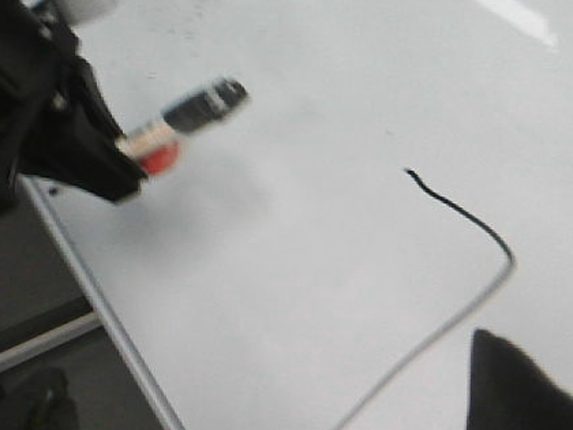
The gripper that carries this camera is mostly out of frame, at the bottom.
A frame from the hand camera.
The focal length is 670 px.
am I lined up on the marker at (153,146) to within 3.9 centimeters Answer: no
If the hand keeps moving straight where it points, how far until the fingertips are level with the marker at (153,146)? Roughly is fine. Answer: 28 centimeters
